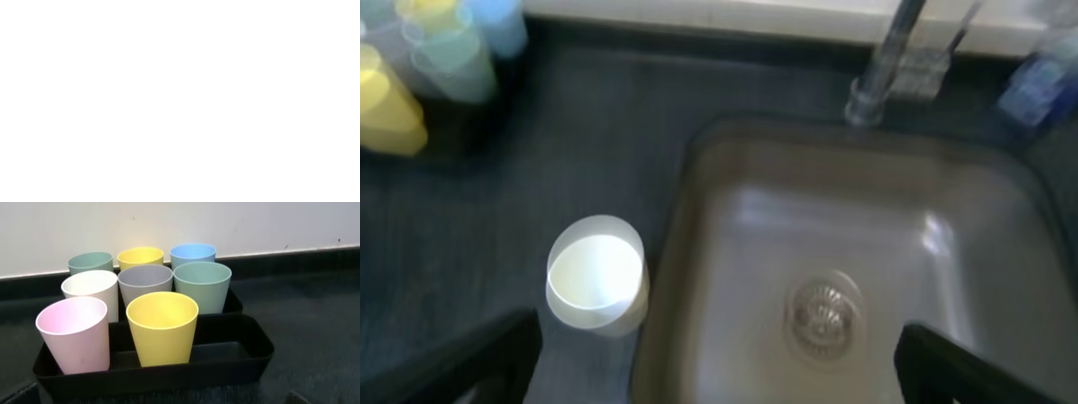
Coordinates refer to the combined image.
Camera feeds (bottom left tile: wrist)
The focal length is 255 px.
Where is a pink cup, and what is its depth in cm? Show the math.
Location: (76, 334)
Edge pixels: (43, 338), (109, 332)
Span in pixels = sqrt((109 - 43)^2 + (338 - 332)^2) = 66 px
Physical span: about 7.3 cm
Distance from the camera = focal length * physical span / span in pixels = 255 * 7.3 / 66 = 28.2 cm
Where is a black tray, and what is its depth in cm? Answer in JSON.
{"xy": [161, 378], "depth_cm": 29.5}
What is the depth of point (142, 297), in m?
0.324
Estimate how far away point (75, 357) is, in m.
0.285
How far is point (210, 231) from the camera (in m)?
0.548
